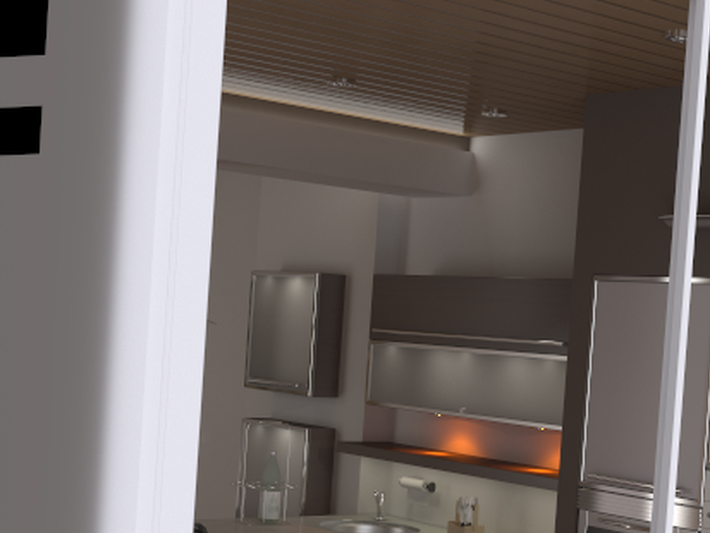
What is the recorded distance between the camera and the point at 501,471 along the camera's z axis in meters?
6.21

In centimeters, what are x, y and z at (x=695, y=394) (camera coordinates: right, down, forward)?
(113, 42, 500)

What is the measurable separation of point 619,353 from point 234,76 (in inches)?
70.2

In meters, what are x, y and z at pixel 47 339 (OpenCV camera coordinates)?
(-0.41, 0.10, 2.10)

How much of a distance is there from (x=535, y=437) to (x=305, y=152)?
1.55 meters

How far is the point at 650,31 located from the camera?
14.3ft

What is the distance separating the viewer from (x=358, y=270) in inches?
291

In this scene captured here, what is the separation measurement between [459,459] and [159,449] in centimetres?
442

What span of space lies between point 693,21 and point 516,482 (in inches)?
137

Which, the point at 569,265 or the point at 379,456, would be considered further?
the point at 379,456

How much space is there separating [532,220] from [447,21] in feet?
7.45

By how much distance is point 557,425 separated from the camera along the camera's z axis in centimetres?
593

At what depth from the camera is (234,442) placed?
27.8 feet

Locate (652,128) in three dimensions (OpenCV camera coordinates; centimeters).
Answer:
(103, -48, 526)

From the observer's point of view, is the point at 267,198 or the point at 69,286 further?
the point at 267,198

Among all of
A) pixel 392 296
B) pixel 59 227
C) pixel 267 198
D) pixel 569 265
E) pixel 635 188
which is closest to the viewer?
pixel 59 227

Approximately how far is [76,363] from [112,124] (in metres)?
0.33

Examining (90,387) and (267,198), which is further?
(267,198)

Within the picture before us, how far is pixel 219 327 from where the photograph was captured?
871 centimetres

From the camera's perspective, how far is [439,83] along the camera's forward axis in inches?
220

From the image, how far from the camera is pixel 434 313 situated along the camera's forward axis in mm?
6629

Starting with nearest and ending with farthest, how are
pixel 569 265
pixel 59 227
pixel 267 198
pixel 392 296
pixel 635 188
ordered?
pixel 59 227 < pixel 635 188 < pixel 569 265 < pixel 392 296 < pixel 267 198

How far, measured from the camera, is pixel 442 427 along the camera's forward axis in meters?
7.02
